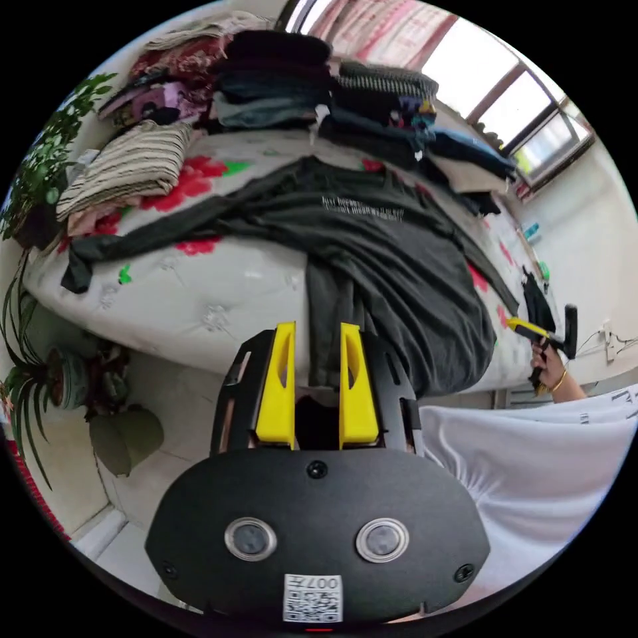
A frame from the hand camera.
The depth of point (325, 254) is 30.1 cm.
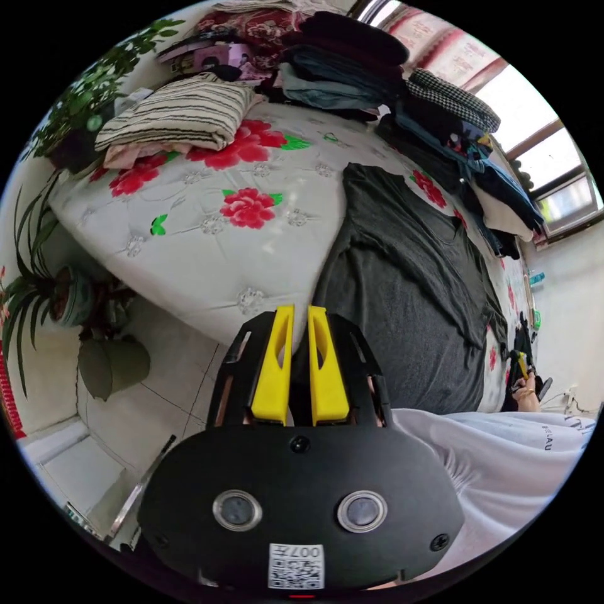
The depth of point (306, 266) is 25.5 cm.
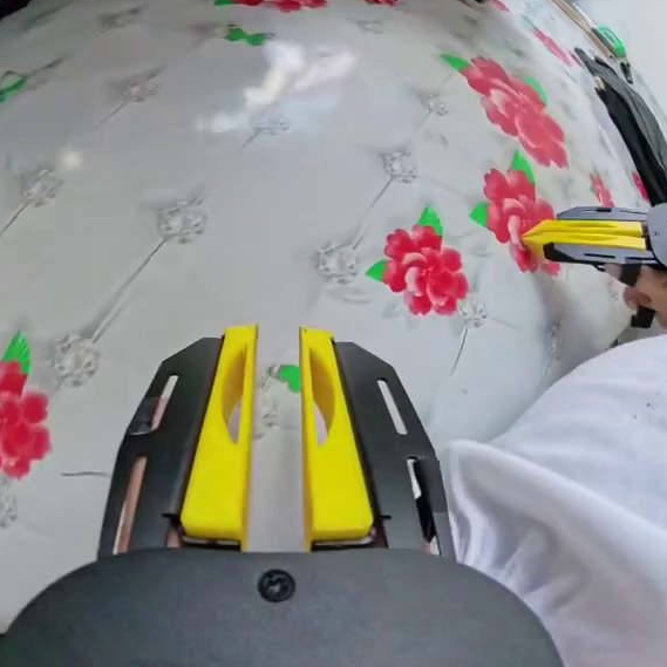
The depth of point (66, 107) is 19.8 cm.
